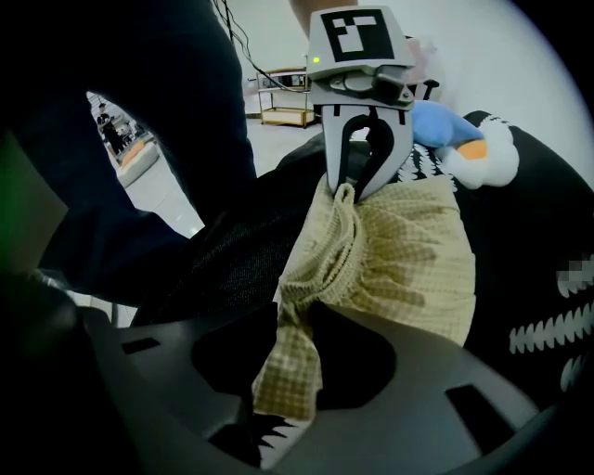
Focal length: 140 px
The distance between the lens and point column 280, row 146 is 127 cm.
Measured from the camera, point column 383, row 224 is 14 cm away.
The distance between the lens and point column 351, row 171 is 24 cm.
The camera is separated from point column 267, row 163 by 110 cm.
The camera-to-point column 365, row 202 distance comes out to 16 cm.
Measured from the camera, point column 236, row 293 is 14 cm away.
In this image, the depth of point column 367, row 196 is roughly 15 cm.
